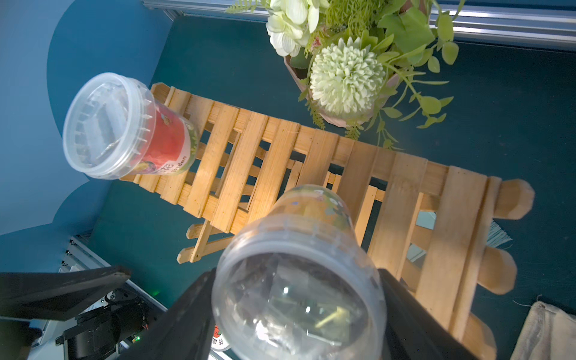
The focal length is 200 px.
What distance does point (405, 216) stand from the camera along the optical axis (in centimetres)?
13.5

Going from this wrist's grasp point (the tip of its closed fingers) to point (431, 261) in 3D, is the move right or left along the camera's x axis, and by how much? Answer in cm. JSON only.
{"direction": "right", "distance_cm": 8.9}

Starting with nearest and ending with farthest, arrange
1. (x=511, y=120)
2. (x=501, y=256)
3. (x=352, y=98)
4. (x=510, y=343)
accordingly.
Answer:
(x=501, y=256), (x=352, y=98), (x=510, y=343), (x=511, y=120)

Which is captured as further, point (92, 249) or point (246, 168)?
point (92, 249)

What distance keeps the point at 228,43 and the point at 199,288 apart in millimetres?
619

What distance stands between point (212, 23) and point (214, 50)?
8.9 cm

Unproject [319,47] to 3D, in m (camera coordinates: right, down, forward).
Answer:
(0.028, -0.101, 0.179)

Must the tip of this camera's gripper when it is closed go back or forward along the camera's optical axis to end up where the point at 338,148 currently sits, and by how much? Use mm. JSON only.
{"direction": "forward", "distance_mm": 61}

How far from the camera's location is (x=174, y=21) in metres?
0.642

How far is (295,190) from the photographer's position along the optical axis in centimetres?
12.2

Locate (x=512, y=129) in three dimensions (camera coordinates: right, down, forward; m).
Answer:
(0.396, -0.064, 0.355)

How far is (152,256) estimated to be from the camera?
52.2 centimetres

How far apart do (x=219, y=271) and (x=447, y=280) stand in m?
0.134

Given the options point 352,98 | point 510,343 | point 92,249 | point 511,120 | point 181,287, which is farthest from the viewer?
point 92,249

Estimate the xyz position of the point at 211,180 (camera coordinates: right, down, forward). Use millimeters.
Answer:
(-70, 9, 182)

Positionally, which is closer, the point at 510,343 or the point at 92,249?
the point at 510,343

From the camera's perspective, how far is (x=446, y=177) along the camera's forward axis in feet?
0.438

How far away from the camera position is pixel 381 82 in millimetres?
167

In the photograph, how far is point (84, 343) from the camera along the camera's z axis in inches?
14.40

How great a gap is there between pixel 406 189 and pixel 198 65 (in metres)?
0.632

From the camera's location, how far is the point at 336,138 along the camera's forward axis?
0.156 m

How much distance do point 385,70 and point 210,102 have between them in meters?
0.159

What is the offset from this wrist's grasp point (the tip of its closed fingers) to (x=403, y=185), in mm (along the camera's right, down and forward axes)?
(78, -40, 42)

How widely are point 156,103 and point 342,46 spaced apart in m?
0.150

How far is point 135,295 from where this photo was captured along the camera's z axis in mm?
491

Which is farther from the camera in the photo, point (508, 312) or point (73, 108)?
point (508, 312)

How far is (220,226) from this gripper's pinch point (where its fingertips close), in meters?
0.096
